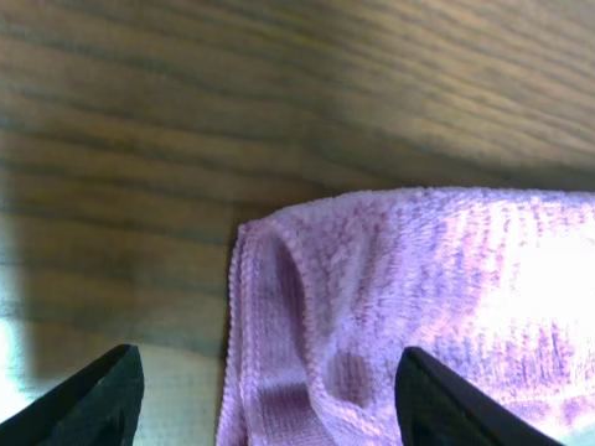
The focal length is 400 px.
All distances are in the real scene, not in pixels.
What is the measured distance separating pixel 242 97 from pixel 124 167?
3.8 centimetres

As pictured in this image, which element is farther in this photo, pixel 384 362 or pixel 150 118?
pixel 384 362

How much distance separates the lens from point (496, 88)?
157 millimetres

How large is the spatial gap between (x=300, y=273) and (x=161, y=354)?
0.047m

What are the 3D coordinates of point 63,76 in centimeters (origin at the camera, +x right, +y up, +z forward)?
(-5.7, 3.6, 9.3)

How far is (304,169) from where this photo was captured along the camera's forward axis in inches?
4.96

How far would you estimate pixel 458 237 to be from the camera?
136 mm

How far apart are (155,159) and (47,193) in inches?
1.10

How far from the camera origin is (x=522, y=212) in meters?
0.146

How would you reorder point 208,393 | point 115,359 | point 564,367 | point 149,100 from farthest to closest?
1. point 564,367
2. point 208,393
3. point 149,100
4. point 115,359

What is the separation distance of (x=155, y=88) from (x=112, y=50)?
0.044 ft

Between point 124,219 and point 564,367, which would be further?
point 564,367

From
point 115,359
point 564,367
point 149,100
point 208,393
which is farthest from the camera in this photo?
point 564,367

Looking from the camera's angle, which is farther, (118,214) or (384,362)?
(384,362)

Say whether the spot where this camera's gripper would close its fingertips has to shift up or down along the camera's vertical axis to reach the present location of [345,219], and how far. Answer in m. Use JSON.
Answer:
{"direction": "up", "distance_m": 0.035}

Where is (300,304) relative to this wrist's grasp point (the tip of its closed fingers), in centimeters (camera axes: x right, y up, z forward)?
(0.9, 1.0, 2.6)

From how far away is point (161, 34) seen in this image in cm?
10.2

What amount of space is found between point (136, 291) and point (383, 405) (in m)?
0.087

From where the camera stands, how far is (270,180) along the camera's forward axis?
12.2 centimetres

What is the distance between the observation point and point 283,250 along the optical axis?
117 millimetres

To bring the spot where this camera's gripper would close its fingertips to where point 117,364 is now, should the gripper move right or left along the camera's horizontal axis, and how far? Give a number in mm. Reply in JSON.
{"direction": "left", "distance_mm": 28}

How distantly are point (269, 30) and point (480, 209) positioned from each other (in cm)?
8.8

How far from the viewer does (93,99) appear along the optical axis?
9.7 cm

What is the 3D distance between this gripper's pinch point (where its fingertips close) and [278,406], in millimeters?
38

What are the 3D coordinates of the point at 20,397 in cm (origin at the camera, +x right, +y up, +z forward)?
(-7.3, -4.6, 9.9)

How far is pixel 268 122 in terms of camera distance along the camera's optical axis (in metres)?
0.118

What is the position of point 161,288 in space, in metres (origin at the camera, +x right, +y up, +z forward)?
(-0.039, -0.018, 0.112)
